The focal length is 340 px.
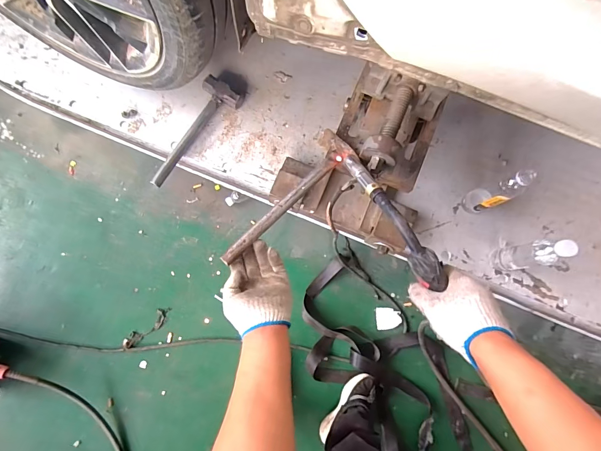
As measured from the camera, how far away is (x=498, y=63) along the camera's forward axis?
417 mm

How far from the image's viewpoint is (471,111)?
91.8cm

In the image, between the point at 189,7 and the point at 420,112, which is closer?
the point at 189,7

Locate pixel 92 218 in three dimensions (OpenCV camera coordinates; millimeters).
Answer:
(-829, -26, 1310)

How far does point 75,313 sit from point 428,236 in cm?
125.6

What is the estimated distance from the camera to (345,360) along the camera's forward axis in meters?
1.270

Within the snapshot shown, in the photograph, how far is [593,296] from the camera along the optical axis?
87.8 centimetres

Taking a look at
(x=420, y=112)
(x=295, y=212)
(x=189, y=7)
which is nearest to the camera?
(x=189, y=7)

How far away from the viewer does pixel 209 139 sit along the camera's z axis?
2.871 feet

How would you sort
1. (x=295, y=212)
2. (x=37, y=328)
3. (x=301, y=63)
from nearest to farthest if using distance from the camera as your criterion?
1. (x=295, y=212)
2. (x=301, y=63)
3. (x=37, y=328)

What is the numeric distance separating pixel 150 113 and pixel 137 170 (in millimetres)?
550

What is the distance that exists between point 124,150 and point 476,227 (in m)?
1.264

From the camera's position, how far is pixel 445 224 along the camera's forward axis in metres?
0.884

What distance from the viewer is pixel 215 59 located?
94.1 centimetres

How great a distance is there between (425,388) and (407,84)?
1.101 meters

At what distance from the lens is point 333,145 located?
0.624 meters

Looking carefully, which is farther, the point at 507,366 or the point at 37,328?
the point at 37,328

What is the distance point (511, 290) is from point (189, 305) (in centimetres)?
104.0

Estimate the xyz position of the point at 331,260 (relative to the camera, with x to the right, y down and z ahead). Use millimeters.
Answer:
(113, 131, 1313)

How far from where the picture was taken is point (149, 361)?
1.236m

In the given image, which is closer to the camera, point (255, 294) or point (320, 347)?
point (255, 294)

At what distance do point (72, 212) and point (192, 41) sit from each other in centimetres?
107.0

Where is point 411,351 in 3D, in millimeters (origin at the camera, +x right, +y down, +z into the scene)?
(403, 465, 1301)
